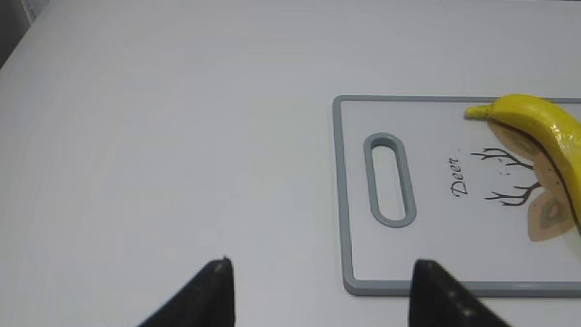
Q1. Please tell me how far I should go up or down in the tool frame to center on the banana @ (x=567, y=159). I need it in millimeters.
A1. 70 down

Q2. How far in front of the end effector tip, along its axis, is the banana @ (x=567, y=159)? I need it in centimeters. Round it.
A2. 31

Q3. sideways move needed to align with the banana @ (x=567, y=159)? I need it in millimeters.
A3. 225 to the right

